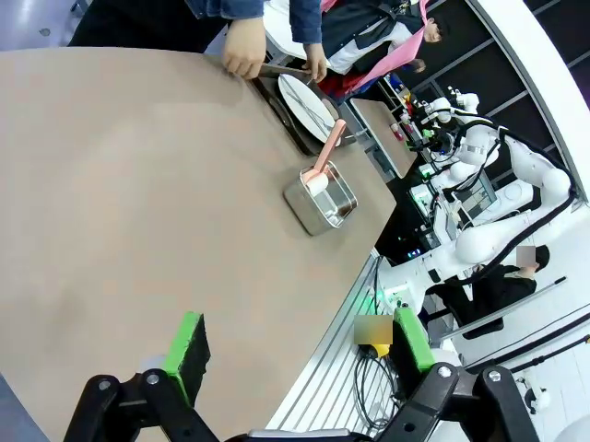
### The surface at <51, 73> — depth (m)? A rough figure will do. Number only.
0.33

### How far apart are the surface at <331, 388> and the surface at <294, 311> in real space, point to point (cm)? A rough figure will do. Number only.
31

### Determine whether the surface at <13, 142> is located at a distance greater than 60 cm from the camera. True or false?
false

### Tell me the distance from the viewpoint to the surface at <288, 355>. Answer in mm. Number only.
441

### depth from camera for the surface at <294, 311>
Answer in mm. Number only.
496

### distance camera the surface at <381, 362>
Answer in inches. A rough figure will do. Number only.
34

